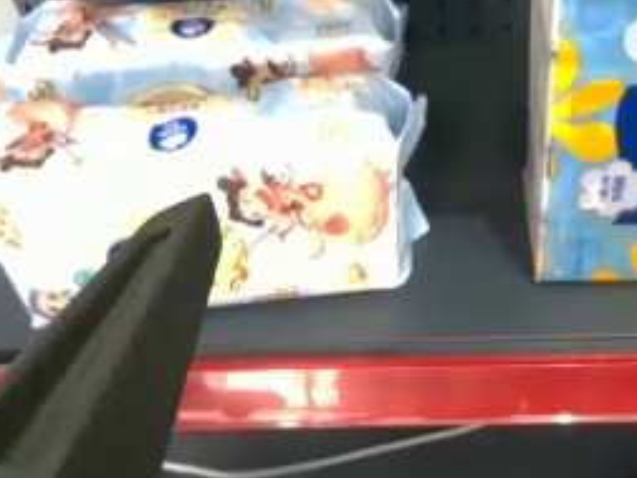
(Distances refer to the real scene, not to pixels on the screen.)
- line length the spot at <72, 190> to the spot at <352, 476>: 49.3 centimetres.
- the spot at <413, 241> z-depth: 49.5 centimetres.
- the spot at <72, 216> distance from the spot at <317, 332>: 13.4 centimetres.
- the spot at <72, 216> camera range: 42.6 centimetres.
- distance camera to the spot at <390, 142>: 41.0 centimetres.
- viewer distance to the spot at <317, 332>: 45.8 centimetres.
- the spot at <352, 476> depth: 81.7 centimetres.
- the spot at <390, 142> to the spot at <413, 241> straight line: 10.1 centimetres.
